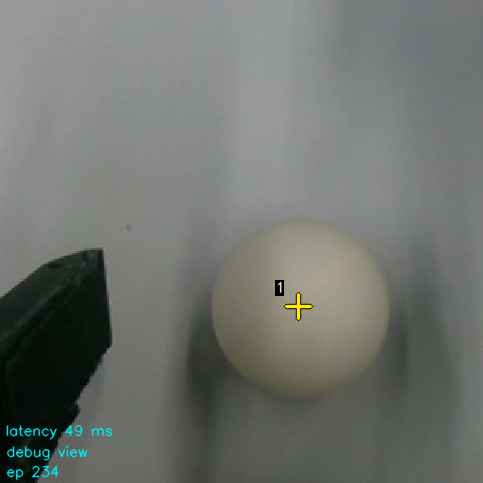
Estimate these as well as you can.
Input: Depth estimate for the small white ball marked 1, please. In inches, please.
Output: Approx. 3.4 inches.
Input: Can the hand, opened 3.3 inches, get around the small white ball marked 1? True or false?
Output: True.
